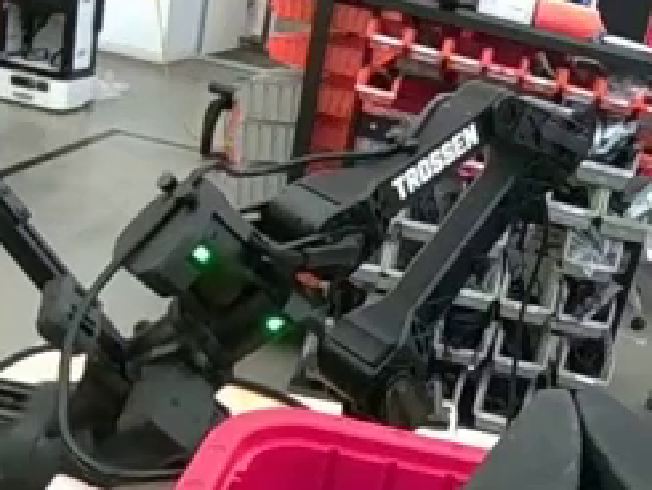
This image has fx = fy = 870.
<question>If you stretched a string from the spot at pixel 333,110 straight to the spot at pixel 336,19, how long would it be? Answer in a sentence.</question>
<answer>The distance separating the spot at pixel 333,110 and the spot at pixel 336,19 is roughly 0.25 meters.</answer>
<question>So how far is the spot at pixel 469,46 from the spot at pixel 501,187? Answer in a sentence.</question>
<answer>The distance of the spot at pixel 469,46 from the spot at pixel 501,187 is about 1.58 meters.</answer>
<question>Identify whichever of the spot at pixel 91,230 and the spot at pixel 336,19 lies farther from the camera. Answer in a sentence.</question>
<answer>In terms of distance to the camera, between the spot at pixel 91,230 and the spot at pixel 336,19 the larger belongs to the spot at pixel 91,230.</answer>
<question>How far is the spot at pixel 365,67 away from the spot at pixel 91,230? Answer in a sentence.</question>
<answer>From the spot at pixel 365,67 to the spot at pixel 91,230 it is 1.67 meters.</answer>
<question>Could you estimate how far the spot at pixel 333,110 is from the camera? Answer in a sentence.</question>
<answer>Measured from the camera, the spot at pixel 333,110 is 2.54 meters away.</answer>
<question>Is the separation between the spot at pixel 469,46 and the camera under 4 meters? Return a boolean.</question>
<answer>True</answer>
